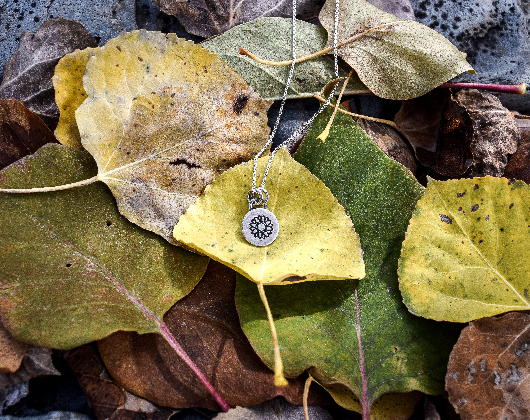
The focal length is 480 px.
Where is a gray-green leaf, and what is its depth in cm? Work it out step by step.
Pixel: (279, 49)
Edge pixels: (204, 43), (366, 87)
Apparent span = √((366 − 204)² + (87 − 43)²) = 168 px
True span ≈ 6.1 cm
Distance from the camera = focal length × true span ÷ apparent span = 480 × 6.1 ÷ 168 = 17.4 cm
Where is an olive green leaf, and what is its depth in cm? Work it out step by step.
Pixel: (354, 303)
Edge pixels: (350, 116), (365, 417)
Apparent span = √((365 − 350)² + (417 − 116)²) = 301 px
True span ≈ 9.2 cm
Distance from the camera = focal length × true span ÷ apparent span = 480 × 9.2 ÷ 301 = 14.7 cm
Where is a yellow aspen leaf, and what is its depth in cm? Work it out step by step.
Pixel: (166, 124)
Edge pixels: (158, 32), (175, 243)
Apparent span = √((175 − 158)² + (243 − 32)²) = 212 px
True span ≈ 6.8 cm
Distance from the camera = focal length × true span ÷ apparent span = 480 × 6.8 ÷ 212 = 15.4 cm
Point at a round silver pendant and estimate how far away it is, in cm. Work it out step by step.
Pixel: (260, 227)
Edge pixels: (250, 211), (270, 243)
Apparent span = √((270 − 250)² + (243 − 211)²) = 38 px
True span ≈ 1.2 cm
Distance from the camera = focal length × true span ÷ apparent span = 480 × 1.2 ÷ 38 = 15.2 cm
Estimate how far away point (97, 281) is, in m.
0.142
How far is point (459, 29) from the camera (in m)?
0.198
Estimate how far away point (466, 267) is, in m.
0.144
